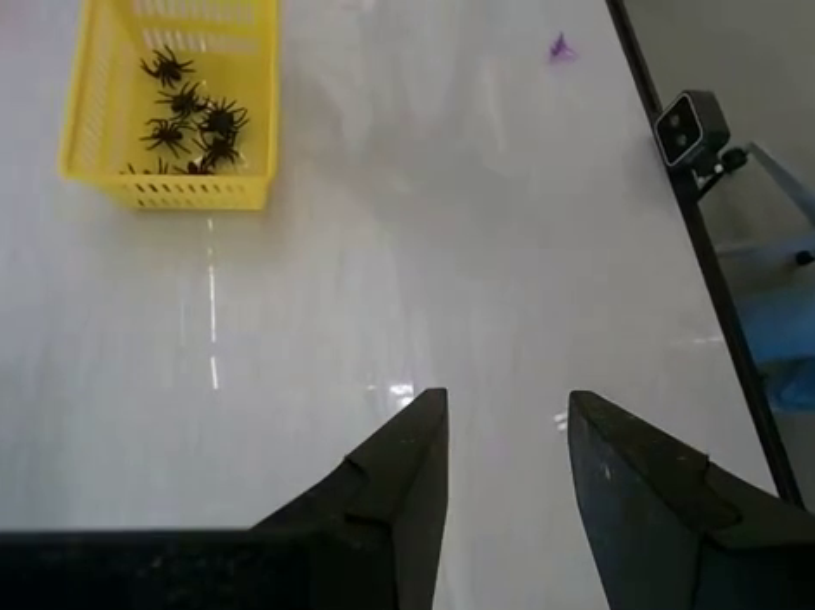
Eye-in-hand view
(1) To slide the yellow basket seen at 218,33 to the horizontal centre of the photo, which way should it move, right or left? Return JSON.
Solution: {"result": "right"}
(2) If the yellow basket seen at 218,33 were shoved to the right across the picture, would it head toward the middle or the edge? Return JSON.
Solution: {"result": "the middle"}
